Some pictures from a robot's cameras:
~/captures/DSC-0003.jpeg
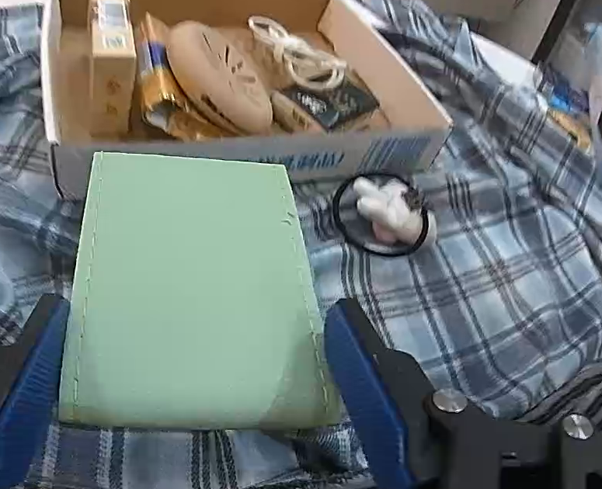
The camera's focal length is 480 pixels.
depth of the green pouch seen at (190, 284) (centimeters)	12.3
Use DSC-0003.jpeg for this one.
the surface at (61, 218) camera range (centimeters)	20.2
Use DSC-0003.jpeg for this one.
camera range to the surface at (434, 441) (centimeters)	7.8
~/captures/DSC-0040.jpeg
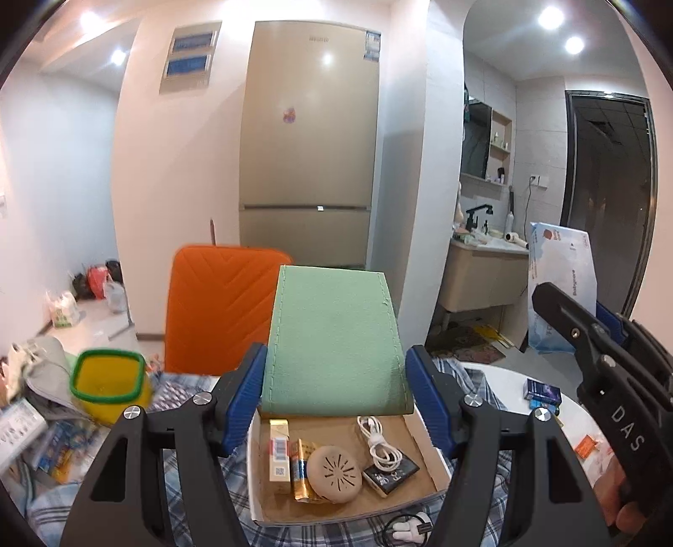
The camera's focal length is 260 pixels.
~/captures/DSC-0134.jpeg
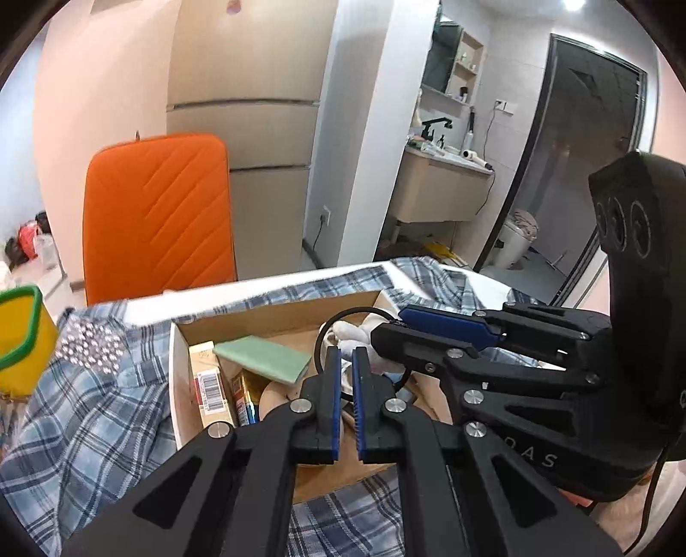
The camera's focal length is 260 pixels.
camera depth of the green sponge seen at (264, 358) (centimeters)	19.7
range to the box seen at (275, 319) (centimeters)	27.2
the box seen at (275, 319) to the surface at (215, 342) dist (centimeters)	7.1
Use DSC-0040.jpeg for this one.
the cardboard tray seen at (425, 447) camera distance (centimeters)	29.6
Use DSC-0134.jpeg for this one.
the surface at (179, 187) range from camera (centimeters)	38.8
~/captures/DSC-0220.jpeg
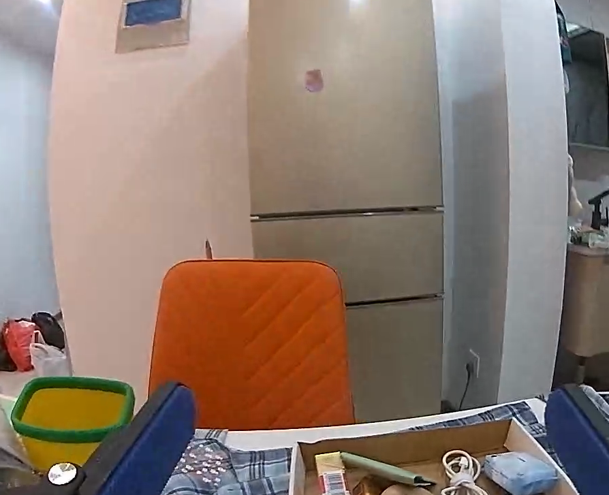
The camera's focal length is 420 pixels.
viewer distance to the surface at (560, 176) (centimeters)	116.2
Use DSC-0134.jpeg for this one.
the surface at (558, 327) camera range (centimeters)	10.4
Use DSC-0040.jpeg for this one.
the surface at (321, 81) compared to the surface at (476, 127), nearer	surface at (321, 81)
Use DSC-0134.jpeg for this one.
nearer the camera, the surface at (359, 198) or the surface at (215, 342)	surface at (215, 342)
